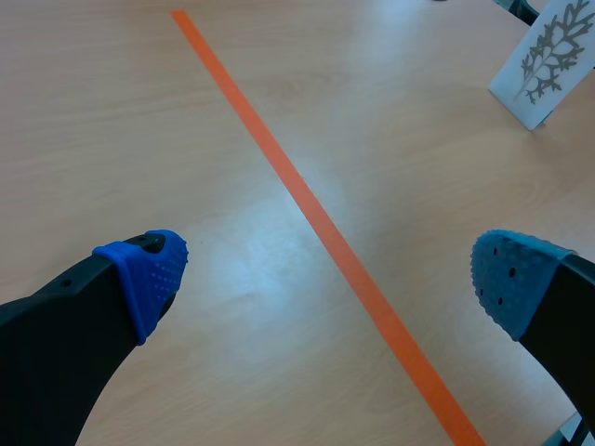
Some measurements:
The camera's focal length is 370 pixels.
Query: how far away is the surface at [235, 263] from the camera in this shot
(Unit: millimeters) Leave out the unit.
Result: 284
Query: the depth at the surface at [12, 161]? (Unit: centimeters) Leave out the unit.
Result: 30.3
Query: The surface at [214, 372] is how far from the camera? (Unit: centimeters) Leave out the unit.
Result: 23.7
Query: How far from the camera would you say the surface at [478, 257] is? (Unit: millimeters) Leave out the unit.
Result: 104
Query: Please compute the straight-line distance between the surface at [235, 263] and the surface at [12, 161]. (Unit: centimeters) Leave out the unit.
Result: 21.0
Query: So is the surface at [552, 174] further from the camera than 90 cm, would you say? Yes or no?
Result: no
